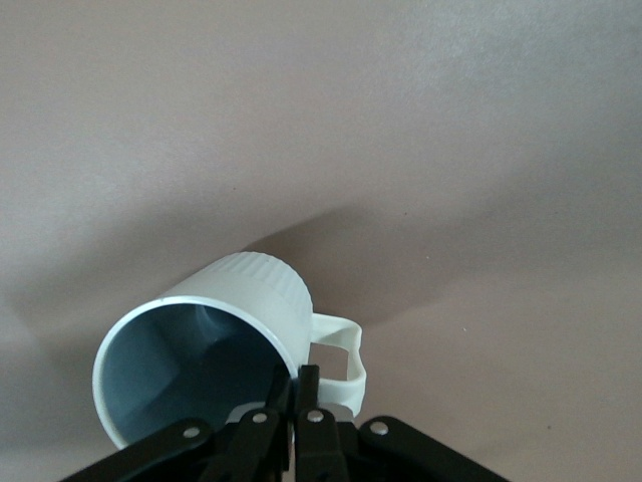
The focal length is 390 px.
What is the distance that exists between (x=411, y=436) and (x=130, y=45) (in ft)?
0.813

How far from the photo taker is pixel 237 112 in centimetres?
23.3

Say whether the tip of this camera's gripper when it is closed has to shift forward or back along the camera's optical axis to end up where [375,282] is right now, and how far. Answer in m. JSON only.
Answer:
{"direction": "forward", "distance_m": 0.097}

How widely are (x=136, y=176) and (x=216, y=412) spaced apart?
15.2 centimetres

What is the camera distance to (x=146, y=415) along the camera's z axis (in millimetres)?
168

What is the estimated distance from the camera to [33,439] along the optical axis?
0.307 m

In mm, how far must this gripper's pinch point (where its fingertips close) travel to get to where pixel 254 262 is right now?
67

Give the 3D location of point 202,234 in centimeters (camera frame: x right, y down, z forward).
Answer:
(-7.9, -0.5, 25.3)

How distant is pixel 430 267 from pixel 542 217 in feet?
0.246

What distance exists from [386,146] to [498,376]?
0.179m

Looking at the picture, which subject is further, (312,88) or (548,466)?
(548,466)

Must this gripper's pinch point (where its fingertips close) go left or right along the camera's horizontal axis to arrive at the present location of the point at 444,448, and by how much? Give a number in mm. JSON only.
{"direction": "right", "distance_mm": 42}

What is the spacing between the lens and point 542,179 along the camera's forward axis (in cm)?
23.5

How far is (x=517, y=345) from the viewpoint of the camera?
0.266 metres

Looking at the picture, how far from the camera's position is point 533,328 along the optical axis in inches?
10.30

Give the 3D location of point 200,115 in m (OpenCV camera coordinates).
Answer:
(-0.075, -0.076, 0.234)

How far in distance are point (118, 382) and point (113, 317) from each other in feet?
0.435

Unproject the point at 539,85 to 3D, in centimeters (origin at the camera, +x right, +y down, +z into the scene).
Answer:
(12.4, -9.0, 22.2)

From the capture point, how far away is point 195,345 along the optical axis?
0.724 ft

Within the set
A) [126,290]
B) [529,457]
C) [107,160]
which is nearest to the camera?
[107,160]

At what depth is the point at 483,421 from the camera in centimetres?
28.3

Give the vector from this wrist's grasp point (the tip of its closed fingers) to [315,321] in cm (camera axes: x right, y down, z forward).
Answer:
(0.6, -1.5, 5.6)

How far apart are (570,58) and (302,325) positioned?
0.686 ft

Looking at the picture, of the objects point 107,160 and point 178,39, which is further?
point 107,160

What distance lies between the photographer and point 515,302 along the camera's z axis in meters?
0.258

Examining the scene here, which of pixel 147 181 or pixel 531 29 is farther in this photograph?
pixel 147 181

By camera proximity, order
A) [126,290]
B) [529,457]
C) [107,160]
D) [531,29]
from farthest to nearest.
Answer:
[529,457], [126,290], [107,160], [531,29]
